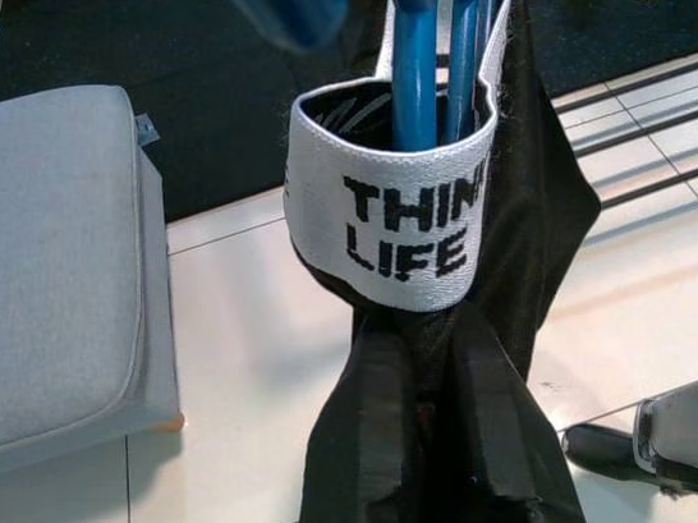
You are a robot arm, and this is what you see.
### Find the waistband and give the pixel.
x=405, y=220

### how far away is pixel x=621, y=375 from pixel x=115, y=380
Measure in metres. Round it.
0.68m

